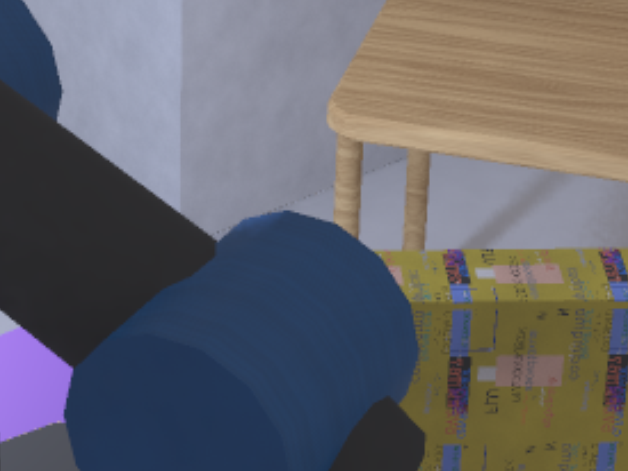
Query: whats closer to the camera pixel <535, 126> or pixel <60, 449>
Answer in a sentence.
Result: Of pixel <535, 126> and pixel <60, 449>, nearest the camera position is pixel <60, 449>.
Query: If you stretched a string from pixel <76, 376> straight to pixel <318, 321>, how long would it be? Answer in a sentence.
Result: The direct distance between pixel <76, 376> and pixel <318, 321> works out to 0.10 metres.
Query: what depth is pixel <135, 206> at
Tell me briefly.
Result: Pixel <135, 206> lies at roughly 1.07 metres from the camera.
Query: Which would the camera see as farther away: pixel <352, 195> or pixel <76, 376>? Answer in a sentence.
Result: In terms of distance to the camera, between pixel <352, 195> and pixel <76, 376> the larger belongs to pixel <352, 195>.
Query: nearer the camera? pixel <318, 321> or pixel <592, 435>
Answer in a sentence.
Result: Of pixel <318, 321> and pixel <592, 435>, the shallower in depth is pixel <318, 321>.
